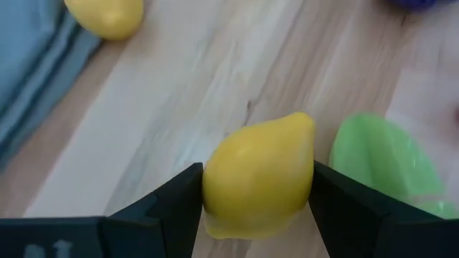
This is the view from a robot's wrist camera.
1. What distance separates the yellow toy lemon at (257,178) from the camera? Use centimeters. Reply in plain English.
The camera is 8 cm from the yellow toy lemon at (257,178).
